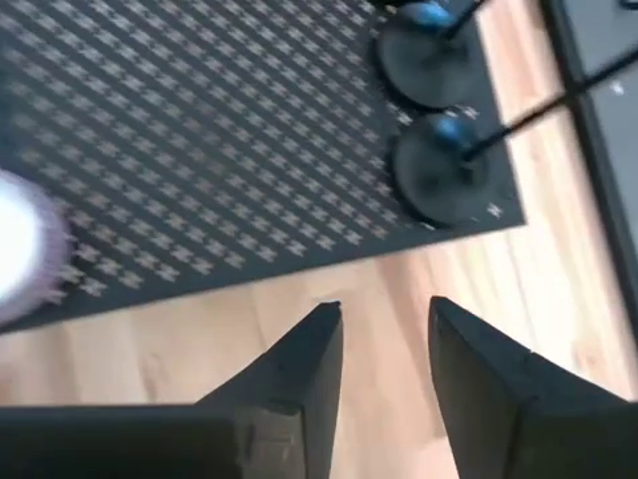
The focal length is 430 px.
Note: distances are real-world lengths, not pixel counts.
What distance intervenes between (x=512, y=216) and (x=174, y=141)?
0.667 feet

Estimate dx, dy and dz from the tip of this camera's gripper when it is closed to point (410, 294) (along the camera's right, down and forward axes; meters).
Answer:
(0.066, 0.031, 0.282)

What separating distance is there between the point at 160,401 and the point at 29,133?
0.206 metres

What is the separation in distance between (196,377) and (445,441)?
225 millimetres

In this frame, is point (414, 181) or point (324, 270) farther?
point (324, 270)

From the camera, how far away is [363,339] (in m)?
0.373

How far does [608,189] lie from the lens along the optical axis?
1.475ft

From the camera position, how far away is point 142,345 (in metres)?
0.329

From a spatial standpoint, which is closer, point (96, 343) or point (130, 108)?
point (130, 108)

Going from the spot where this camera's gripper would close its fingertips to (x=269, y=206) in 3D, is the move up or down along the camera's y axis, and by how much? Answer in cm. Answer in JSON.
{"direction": "up", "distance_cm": 3.6}

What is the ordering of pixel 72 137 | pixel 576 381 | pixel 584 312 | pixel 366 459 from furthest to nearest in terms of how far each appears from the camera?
1. pixel 584 312
2. pixel 366 459
3. pixel 72 137
4. pixel 576 381

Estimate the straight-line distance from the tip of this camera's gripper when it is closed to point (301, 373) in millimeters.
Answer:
46

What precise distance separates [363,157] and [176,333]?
20.0 cm

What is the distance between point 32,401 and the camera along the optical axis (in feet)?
1.005

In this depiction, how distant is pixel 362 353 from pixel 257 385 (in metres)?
0.320

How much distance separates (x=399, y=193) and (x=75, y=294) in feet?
0.558

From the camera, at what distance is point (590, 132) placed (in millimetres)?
455

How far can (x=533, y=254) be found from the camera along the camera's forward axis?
17.04 inches

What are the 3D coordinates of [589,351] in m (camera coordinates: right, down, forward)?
(0.287, 0.119, 0.435)

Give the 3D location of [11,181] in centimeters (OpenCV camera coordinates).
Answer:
(-11.5, -2.2, 16.9)

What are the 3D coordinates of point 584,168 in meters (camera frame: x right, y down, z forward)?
(0.300, -0.081, 0.467)

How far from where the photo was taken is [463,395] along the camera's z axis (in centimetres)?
8.1

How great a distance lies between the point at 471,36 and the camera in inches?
10.58

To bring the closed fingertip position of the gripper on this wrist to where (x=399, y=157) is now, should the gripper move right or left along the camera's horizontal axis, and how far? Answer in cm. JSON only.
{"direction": "right", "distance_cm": 2.7}

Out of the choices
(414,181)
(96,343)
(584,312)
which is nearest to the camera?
(414,181)

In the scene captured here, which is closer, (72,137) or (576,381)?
(576,381)

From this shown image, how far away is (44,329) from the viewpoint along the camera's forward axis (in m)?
0.315
